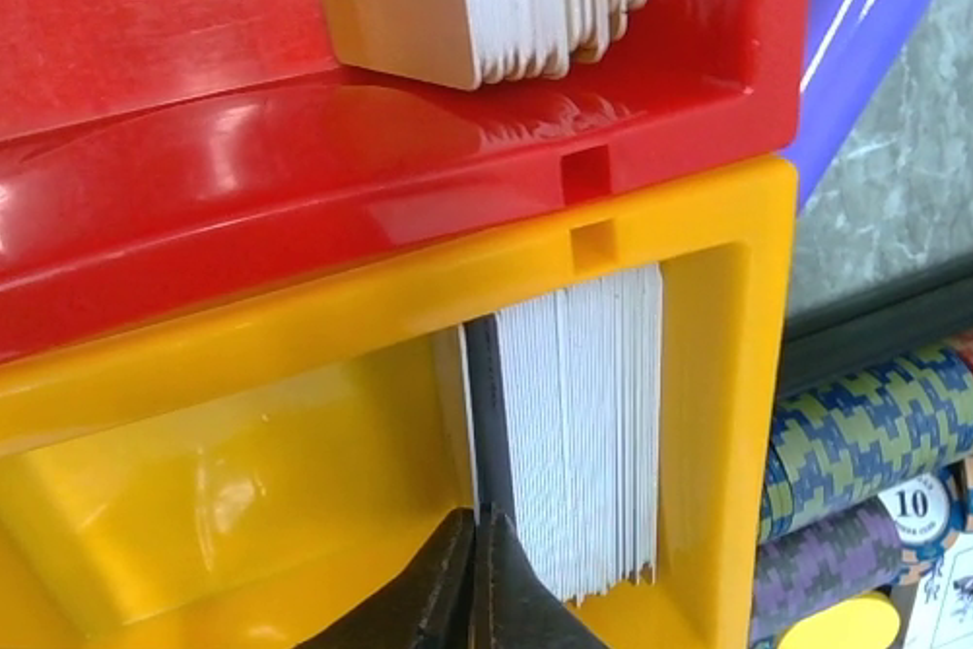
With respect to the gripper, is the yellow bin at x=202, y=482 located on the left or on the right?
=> left
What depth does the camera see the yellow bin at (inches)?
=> 7.5 inches
